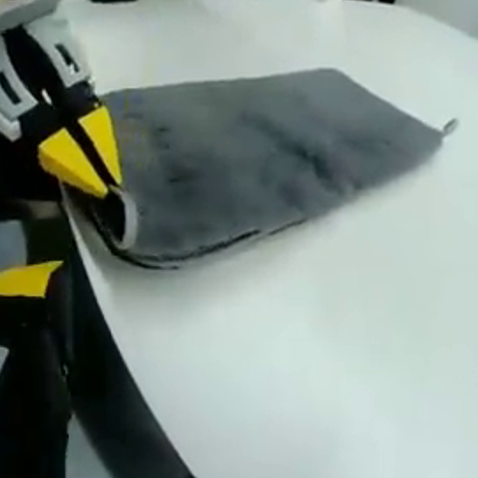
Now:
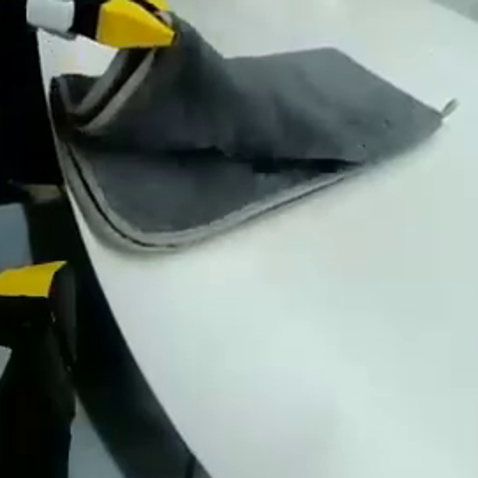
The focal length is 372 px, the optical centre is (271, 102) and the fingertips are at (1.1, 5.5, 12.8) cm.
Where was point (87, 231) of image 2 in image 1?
[85, 251]
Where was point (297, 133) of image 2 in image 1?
[297, 154]
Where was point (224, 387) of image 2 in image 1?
[224, 406]
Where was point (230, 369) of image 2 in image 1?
[230, 389]
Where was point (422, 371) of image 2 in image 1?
[423, 386]
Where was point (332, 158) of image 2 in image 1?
[333, 179]
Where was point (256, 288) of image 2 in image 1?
[257, 309]
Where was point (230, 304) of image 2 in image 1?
[230, 325]
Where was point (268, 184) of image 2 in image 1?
[269, 205]
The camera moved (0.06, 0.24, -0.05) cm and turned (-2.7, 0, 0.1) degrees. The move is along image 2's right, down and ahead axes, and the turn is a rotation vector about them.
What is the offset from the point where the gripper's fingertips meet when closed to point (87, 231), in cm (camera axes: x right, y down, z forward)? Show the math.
Match in image 1: (85, 251)
Lens distortion: too large to triangulate
Estimated depth ≈ 19.6 cm
Right of the camera ≈ -11.2 cm
Down from the camera ≈ 7.9 cm
Offset = (right, down, depth) - fingertips = (-11.2, 7.9, 19.6) - (1.1, 5.5, 12.8) = (-12.3, 2.4, 6.8) cm
Between the fingers? no
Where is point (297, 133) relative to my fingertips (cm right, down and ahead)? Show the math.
Match in image 1: (297, 154)
Lens distortion: small
With the camera's turn undone = (297, 154) rotated by (2.7, 0, -0.1) degrees = (297, 136)
Parallax in y = 136 - 133 = 3 px, too small to triangulate
Estimated depth ≈ 31.9 cm
Right of the camera = (x - centre x) × depth / focal length = (297 - 271) × 31.9 / 372 = 2.2 cm
Down from the camera = (y - centre y) × depth / focal length = (133 - 102) × 31.9 / 372 = 2.7 cm
Offset = (right, down, depth) - fingertips = (2.2, 2.7, 31.9) - (1.1, 5.5, 12.8) = (1.1, -2.8, 19.1) cm
Between the fingers? no
